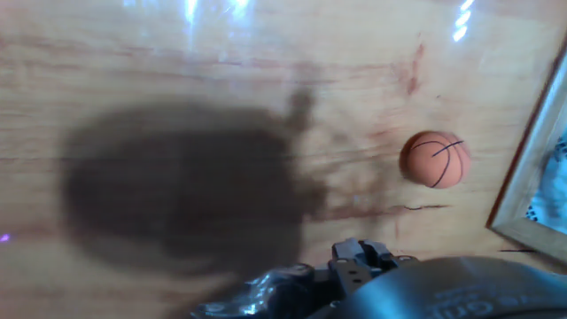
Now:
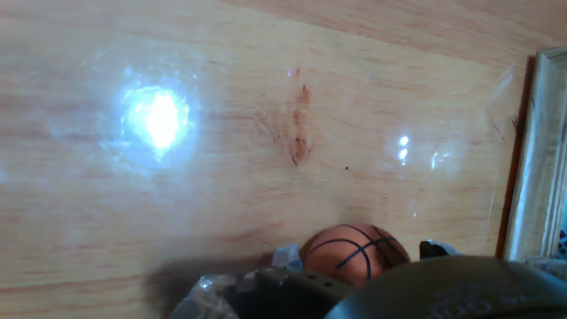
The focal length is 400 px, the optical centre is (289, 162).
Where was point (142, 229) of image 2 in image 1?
[327, 130]
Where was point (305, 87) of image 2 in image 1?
[421, 45]
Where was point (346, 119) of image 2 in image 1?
[443, 64]
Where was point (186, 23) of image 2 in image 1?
[357, 9]
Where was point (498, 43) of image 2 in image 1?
[552, 8]
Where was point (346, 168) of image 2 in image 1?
[438, 96]
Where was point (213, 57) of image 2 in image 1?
[371, 29]
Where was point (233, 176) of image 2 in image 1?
[374, 101]
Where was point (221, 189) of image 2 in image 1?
[368, 108]
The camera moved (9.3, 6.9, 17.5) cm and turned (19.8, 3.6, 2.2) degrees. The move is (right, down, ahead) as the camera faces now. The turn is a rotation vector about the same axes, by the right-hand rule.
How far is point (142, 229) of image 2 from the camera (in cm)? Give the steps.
Same point in image 1: (327, 130)
Lens distortion: small
Without the rotation = (327, 130) rotated by (-19.8, -3.6, -2.2) degrees = (304, 270)
Parallax in x = 304 − 142 = 162 px
Pixels from centre = 304 − 289 = 15 px
Depth = (focal length × move right − pixels from centre × move ahead) / parallax = (400 × 9.3 − 15 × 17.5) / 162 = (3720 − 262.5) / 162 = 3457.5 / 162 = 21.3 cm
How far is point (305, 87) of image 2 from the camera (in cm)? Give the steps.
Same point in image 1: (421, 45)
Lens distortion: small
Without the rotation = (421, 45) rotated by (-19.8, -3.6, -2.2) degrees = (387, 183)
Parallax in y = 183 − 87 = 96 px
Pixels from centre = 183 − 162 = 21 px
Depth = (focal length × move down − pixels from centre × move ahead) / parallax = (400 × 6.9 − 21 × 17.5) / 96 = (2760 − 367.5) / 96 = 2392.5 / 96 = 24.9 cm
